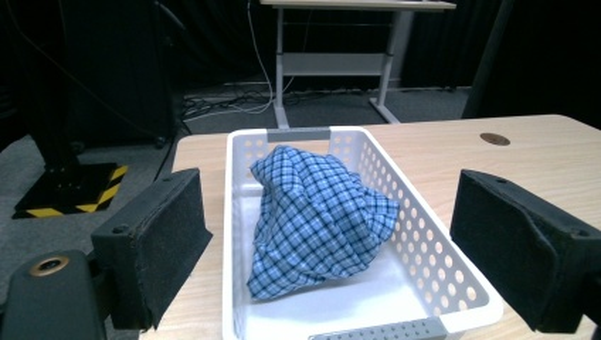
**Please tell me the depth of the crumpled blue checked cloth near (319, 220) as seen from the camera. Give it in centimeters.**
24.6 cm

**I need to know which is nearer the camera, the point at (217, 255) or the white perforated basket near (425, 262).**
the white perforated basket near (425, 262)

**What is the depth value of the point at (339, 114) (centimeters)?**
220.1 cm

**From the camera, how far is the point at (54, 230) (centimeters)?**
114.9 cm

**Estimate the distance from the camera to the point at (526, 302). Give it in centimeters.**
7.0 cm

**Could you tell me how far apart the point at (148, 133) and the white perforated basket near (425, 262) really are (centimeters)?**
167.7 cm

